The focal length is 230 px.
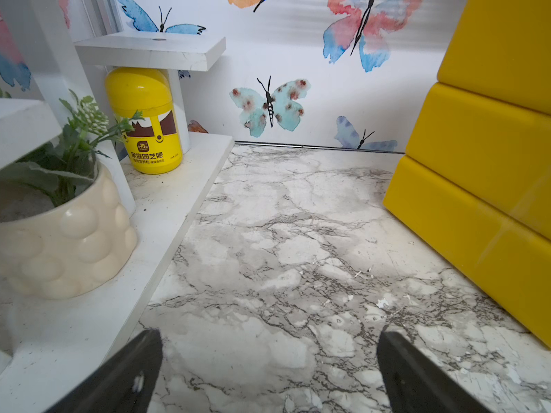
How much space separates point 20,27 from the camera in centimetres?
16.0

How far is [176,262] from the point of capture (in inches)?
9.61

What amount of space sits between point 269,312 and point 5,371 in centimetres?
19.2

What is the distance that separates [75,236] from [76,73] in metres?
0.126

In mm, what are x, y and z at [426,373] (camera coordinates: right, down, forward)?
(44, 46, 68)

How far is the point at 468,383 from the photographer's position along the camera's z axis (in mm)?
179

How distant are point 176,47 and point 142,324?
272mm

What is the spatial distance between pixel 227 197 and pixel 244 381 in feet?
0.701

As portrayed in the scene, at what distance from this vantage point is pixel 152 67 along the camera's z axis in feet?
0.825

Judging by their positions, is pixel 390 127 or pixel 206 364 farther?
pixel 390 127

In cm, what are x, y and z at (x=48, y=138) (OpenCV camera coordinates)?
(-11.6, -3.3, 11.5)

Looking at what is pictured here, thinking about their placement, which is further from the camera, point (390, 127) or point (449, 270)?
point (390, 127)

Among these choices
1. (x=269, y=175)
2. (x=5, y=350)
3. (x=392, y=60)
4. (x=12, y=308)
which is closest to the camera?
(x=5, y=350)

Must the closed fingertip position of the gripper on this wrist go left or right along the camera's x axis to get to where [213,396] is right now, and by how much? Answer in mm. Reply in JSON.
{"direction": "left", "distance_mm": 42}

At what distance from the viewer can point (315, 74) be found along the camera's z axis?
1.415ft

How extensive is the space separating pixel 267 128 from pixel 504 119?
36.9 cm

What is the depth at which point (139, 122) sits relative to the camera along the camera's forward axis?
0.283 meters

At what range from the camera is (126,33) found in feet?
1.071

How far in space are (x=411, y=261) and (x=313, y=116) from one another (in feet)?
1.050

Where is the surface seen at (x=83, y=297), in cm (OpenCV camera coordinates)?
(-16.8, 7.4, 19.5)

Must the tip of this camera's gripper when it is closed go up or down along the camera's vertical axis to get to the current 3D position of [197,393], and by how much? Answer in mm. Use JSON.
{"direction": "down", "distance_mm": 74}

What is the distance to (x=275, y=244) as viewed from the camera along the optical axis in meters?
0.270

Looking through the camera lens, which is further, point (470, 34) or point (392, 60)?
point (392, 60)

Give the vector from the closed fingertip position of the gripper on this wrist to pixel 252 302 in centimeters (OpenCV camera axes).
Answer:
(-2.0, 3.3, 12.2)

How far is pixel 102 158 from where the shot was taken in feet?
0.693

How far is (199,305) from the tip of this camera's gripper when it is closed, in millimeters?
138

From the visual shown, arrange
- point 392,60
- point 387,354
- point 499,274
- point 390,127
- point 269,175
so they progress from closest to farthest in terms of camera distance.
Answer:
point 387,354, point 499,274, point 269,175, point 392,60, point 390,127
